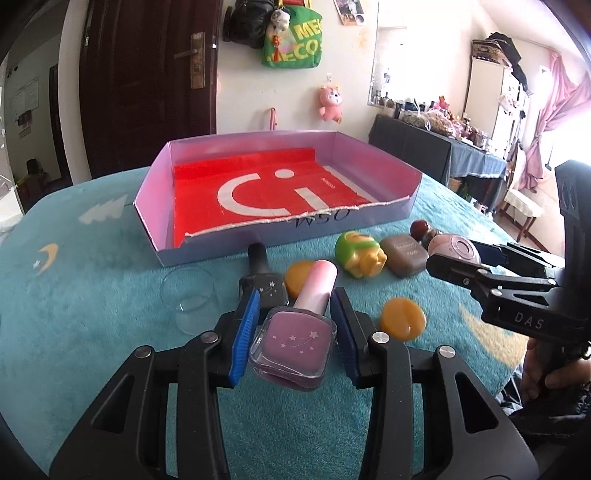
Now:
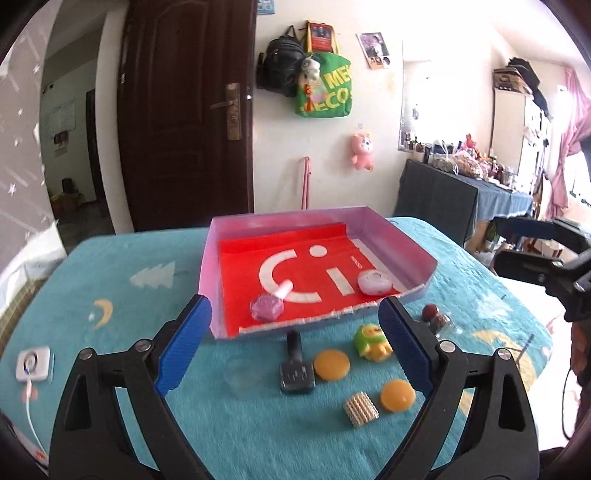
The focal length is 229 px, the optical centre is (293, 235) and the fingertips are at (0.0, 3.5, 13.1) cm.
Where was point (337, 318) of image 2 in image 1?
[310, 219]
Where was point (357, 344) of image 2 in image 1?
[339, 256]
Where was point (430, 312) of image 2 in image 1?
[419, 228]
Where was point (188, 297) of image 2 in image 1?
[136, 221]
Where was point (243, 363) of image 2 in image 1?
[193, 287]
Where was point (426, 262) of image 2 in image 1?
[408, 176]
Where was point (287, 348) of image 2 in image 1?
[249, 263]
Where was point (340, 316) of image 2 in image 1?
[313, 217]
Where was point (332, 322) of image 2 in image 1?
[304, 234]
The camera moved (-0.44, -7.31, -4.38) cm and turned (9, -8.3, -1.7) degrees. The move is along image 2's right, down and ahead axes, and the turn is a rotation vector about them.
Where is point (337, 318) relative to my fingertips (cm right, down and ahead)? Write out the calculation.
In image 1: (310, 219)
Lens distortion: small
Corrected for the turn = (310, 219) rotated by (-9, 8.3, 1.7) degrees = (344, 256)
Shift in y = 256 − 318 = -62 px
Pixels from centre = 256 − 235 = 21 px
Depth = (focal length × move down − pixels from centre × move ahead) ÷ shift = (229 × (-7.31) − 21 × (-4.38)) ÷ (-62) = (-1673.99 − (-91.98)) ÷ (-62) = -1582.01 ÷ (-62) = 25.5 cm
Right of the camera ≈ 5.2 cm
Down from the camera ≈ 9.8 cm
From the fingertips = (right, down, depth) − fingertips = (5.2, 9.8, 25.5) − (0.0, 3.5, 13.1) = (5.2, 6.3, 12.4) cm
If I closed now, would that point be between the fingertips? no
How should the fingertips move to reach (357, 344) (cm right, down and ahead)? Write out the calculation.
In image 1: (339, 256)
Lens distortion: too large to triangulate
Depth ≈ 22.5 cm
Right of the camera ≈ 7.1 cm
Down from the camera ≈ 12.1 cm
From the fingertips = (right, down, depth) − fingertips = (7.1, 12.1, 22.5) − (0.0, 3.5, 13.1) = (7.1, 8.6, 9.4) cm
If I closed now, would that point be between the fingertips? no
